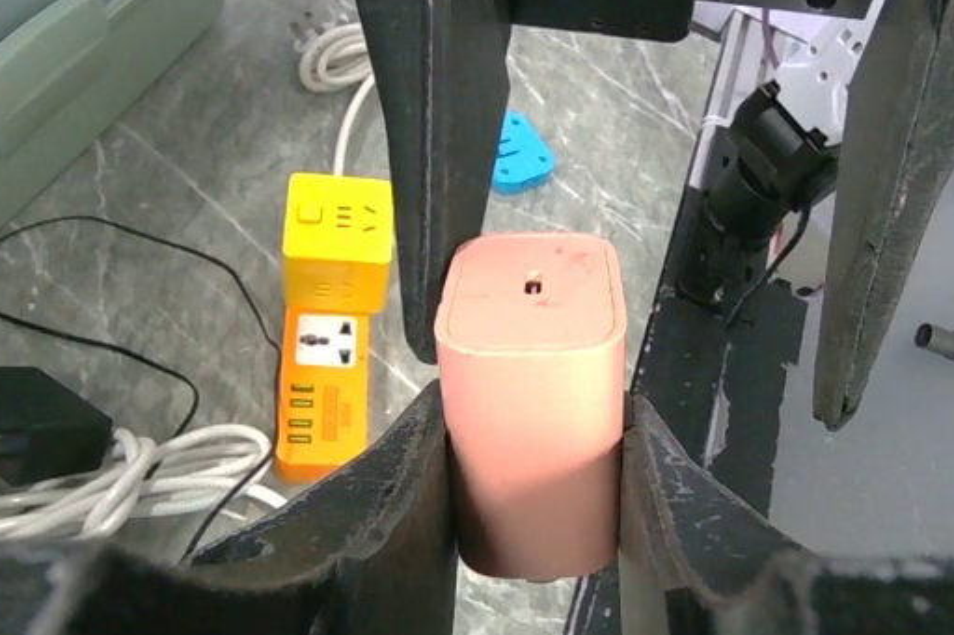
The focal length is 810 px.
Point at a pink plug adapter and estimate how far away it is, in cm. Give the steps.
Position in the image: (531, 319)
Opposite edges: (444, 407), (623, 407)
Span in the image = 623 − 444 = 179 px
True span ≈ 2.5 cm
Distance = focal length × true span / span in the image = 810 × 2.5 / 179 = 11.3 cm
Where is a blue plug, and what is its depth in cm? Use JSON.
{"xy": [526, 164], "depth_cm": 62.8}
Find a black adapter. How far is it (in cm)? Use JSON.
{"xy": [27, 427], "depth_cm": 37.5}
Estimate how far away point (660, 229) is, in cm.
66.3
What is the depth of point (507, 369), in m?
0.108
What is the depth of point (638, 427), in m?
0.125
